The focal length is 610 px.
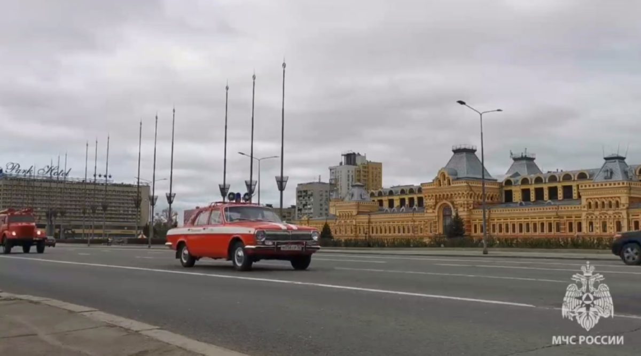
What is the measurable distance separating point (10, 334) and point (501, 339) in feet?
20.2

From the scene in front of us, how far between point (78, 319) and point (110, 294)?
3.46 meters

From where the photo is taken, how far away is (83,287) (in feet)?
44.7

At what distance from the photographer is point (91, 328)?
8164 millimetres

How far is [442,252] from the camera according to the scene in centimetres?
3909

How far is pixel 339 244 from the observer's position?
190ft

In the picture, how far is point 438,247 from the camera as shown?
48906mm

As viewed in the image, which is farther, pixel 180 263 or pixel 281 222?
pixel 180 263

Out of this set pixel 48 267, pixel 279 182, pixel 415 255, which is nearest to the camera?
pixel 48 267

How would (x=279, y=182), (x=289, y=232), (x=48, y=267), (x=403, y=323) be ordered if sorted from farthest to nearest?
(x=279, y=182) > (x=48, y=267) > (x=289, y=232) > (x=403, y=323)

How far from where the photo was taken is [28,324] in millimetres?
8570

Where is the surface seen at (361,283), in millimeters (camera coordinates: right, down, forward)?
(878, 2273, 13109)

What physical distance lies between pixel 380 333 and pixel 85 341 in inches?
142

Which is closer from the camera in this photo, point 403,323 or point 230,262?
point 403,323

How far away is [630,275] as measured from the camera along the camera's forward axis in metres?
15.2

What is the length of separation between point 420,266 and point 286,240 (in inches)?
185

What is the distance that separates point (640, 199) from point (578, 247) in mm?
40792

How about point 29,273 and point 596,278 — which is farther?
point 29,273

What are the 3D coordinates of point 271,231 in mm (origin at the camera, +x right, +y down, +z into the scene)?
(-1322, 1443, 16312)

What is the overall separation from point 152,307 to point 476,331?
552 centimetres

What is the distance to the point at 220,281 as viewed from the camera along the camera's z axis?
1427 cm

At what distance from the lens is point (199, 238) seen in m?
18.5

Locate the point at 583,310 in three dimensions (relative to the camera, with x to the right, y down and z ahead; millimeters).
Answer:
(3832, 1929, 8883)
